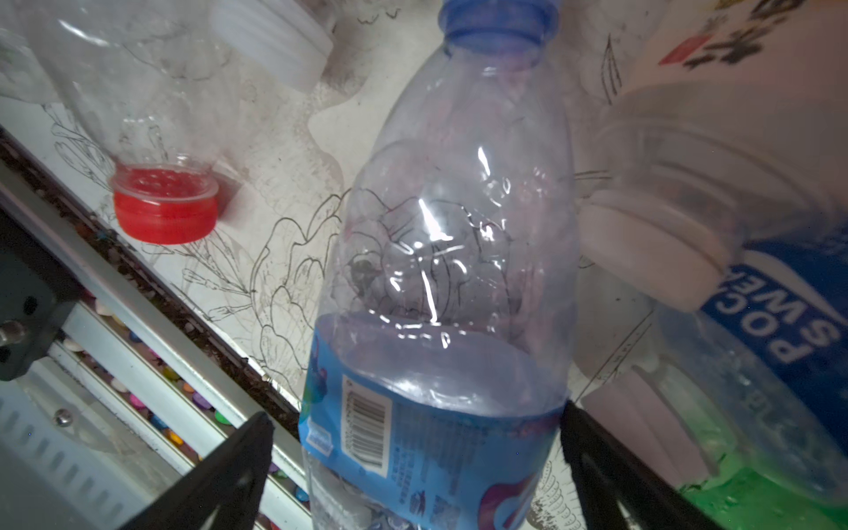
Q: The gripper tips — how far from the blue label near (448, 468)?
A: about 1.4cm
